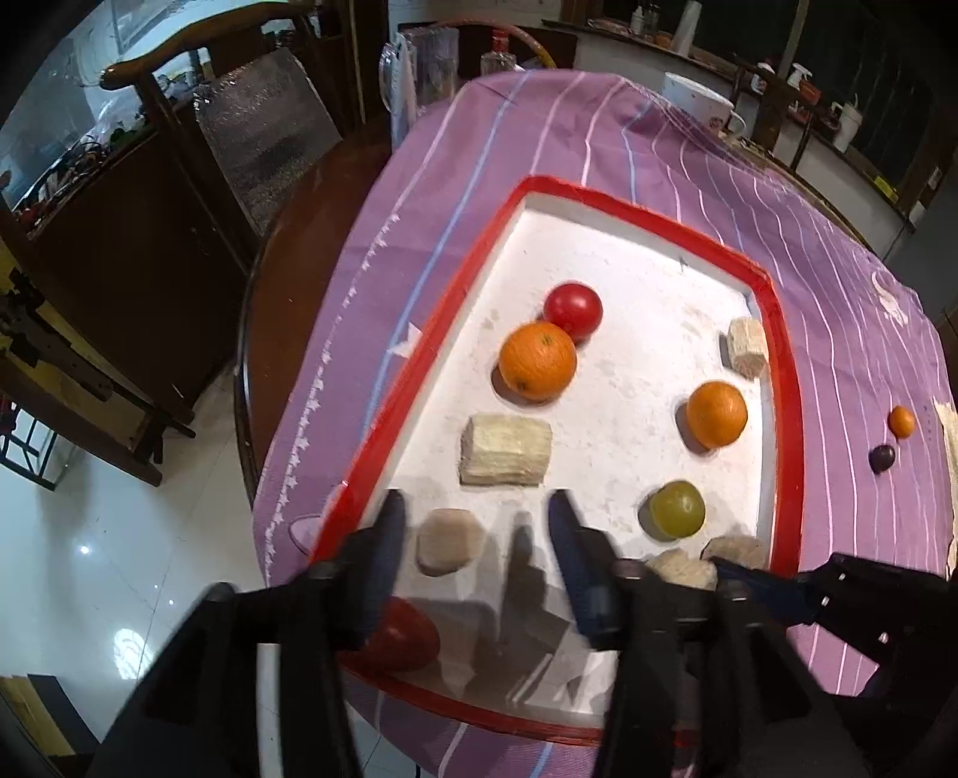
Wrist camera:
**Question:** Always grabbing the rightmost remaining item in view, which of the round brownish chunk or the green fruit at column 676, row 509 gets picked second?
**Answer:** The round brownish chunk.

**Question:** Moving your eyes downward from the top of the picture, which do you hit first: the red tomato at column 573, row 310 or the round brownish chunk?
**Answer:** The red tomato.

**Question:** If the robot must leave behind whichever item appears nearer the bottom of the photo, which of the round brownish chunk or the red tomato at column 573, row 310 does it take?
**Answer:** The red tomato.

**Question:** Suppose a robot must pull the red-rimmed white tray at column 785, row 383, not push it, so it ends up further off-centre in the image. Which side of the red-rimmed white tray at column 785, row 383 should the gripper hold, left or right?
**Answer:** Right.

